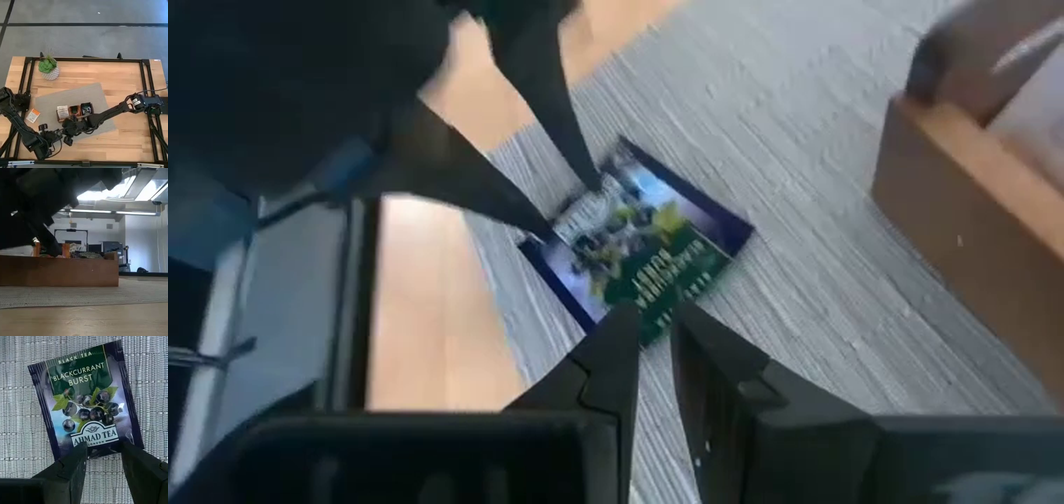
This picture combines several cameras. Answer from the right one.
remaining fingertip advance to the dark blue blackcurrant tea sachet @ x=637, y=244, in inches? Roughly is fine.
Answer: Looks like 3 inches.
